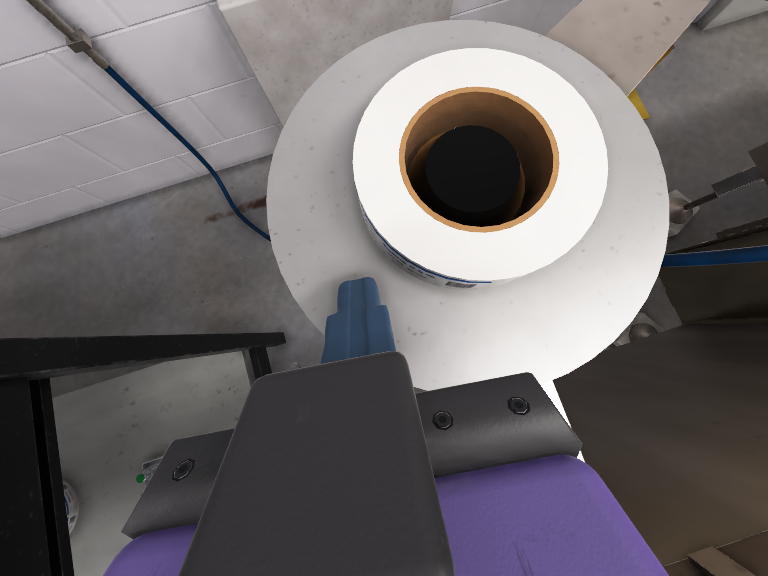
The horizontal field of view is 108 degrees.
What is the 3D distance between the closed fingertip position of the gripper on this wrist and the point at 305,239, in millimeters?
54

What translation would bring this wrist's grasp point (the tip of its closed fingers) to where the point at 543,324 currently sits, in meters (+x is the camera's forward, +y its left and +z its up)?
(0.004, -0.105, -0.014)

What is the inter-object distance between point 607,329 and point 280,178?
0.218 metres

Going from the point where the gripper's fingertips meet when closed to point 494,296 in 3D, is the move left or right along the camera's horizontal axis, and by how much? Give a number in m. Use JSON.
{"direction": "right", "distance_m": 0.078}

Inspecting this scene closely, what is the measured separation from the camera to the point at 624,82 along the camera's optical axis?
19.6cm

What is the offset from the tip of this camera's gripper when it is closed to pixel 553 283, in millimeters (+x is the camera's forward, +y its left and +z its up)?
(7, -113, 9)

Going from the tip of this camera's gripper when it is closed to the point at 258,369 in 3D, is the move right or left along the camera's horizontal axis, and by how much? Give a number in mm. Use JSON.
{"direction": "left", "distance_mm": 370}

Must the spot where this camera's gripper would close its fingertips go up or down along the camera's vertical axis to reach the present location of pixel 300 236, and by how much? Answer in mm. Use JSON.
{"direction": "up", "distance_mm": 39}

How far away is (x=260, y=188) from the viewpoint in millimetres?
1188

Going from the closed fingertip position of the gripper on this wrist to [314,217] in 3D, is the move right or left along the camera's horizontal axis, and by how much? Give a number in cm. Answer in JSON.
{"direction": "left", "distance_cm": 3.1}

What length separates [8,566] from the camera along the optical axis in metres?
0.266

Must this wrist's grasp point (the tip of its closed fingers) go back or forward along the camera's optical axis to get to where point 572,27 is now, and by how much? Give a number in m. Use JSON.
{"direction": "forward", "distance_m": 0.046}

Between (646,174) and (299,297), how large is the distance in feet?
0.745

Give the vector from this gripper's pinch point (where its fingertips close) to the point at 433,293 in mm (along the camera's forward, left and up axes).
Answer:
(8, -42, 3)

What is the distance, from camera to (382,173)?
0.144m

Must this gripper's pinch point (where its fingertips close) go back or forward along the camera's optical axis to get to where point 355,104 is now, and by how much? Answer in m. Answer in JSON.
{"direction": "forward", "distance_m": 0.029}

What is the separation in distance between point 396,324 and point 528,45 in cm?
20.9

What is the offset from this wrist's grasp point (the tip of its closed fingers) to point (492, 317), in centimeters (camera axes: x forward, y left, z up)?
(0.5, -7.6, -1.1)

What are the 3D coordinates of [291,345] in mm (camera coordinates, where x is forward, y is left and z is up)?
(1085, 360, -224)

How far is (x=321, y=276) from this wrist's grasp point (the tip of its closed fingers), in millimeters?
31
